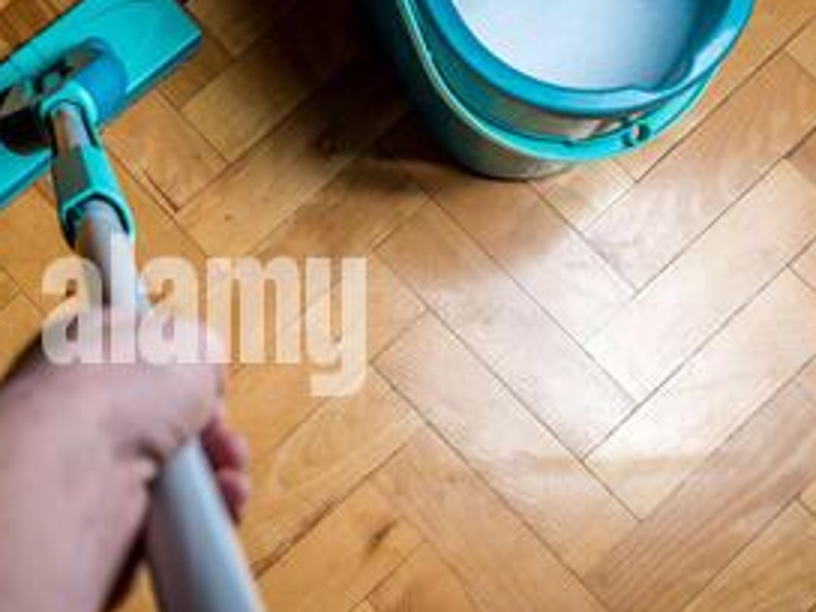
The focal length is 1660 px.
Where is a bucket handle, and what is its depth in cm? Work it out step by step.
Location: (517, 139)
Opposite edges: (397, 13), (646, 142)
Span in the image = √((646 − 397)² + (142 − 13)²) = 280 px
Physical span ≈ 24.5 cm
Distance = focal length × physical span ÷ span in the image = 1660 × 24.5 ÷ 280 = 145.2 cm
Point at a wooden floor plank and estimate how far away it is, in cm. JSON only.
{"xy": [505, 565], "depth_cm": 150.8}
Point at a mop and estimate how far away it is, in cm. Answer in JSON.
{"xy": [97, 226], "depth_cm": 127.0}
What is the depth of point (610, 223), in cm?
157.0
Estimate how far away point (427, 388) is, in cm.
154.2
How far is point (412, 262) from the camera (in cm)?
156.6
